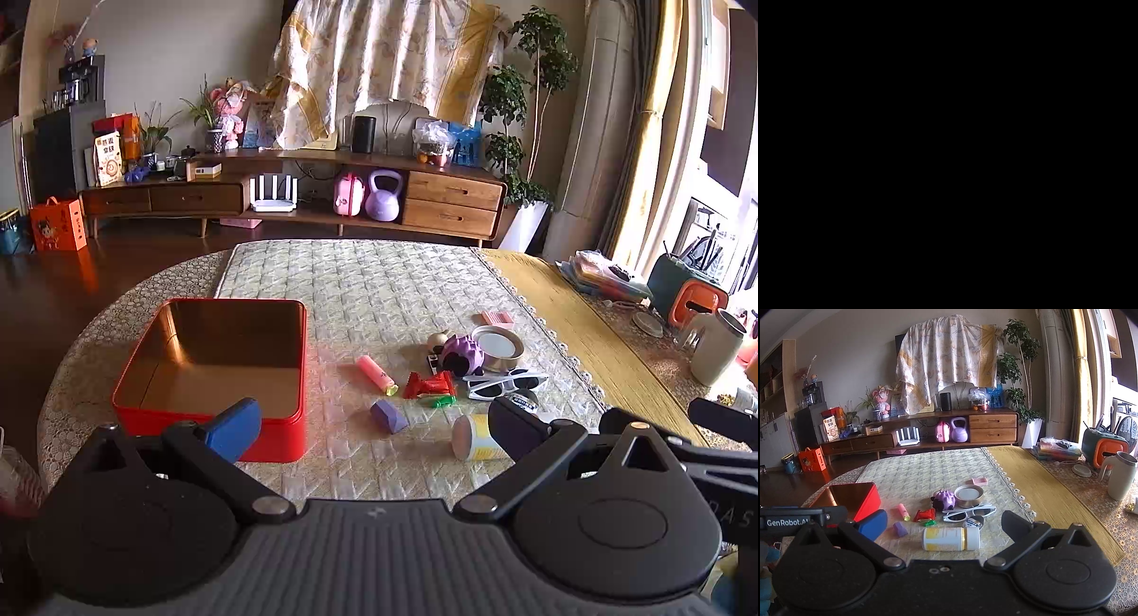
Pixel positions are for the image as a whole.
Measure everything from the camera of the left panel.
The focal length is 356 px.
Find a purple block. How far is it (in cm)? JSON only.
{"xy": [389, 416], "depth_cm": 34.4}
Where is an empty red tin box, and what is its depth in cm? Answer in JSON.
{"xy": [208, 365], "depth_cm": 38.9}
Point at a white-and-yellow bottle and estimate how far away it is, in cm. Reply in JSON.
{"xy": [474, 436], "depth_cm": 29.7}
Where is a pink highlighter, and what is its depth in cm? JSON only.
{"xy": [376, 373], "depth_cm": 39.8}
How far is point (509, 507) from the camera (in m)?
0.060
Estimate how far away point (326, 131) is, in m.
1.681
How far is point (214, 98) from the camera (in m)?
1.588
